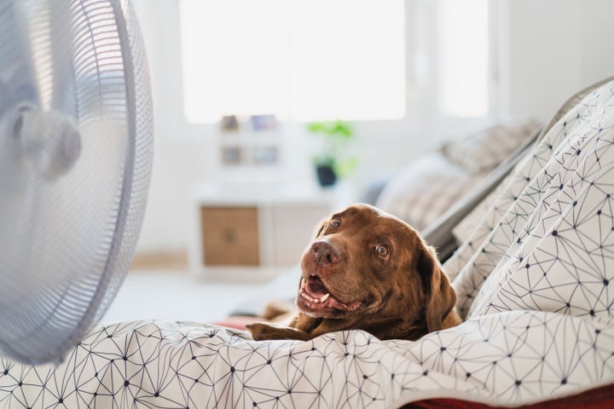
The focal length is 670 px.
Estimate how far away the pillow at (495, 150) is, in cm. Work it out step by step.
Edge pixels: (442, 155), (540, 125)
Physical span: about 40.5 cm
Apparent span = sqrt((540 - 442)^2 + (155 - 125)^2) = 102 px
Depth = focal length * physical span / apparent span = 670 * 40.5 / 102 = 266.0 cm
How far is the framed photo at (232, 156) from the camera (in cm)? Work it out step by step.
Edge pixels: (221, 155), (241, 155)
Physical span: about 14.7 cm
Apparent span = 241 - 221 = 20 px
Depth = focal length * physical span / apparent span = 670 * 14.7 / 20 = 492.4 cm
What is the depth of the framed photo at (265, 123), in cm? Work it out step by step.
Edge pixels: (251, 123), (277, 121)
Physical span: about 18.6 cm
Apparent span = sqrt((277 - 251)^2 + (123 - 121)^2) = 26 px
Depth = focal length * physical span / apparent span = 670 * 18.6 / 26 = 479.3 cm
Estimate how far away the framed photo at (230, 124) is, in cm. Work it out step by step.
Edge pixels: (220, 123), (238, 123)
Physical span: about 12.9 cm
Apparent span = 238 - 220 = 18 px
Depth = focal length * physical span / apparent span = 670 * 12.9 / 18 = 480.2 cm
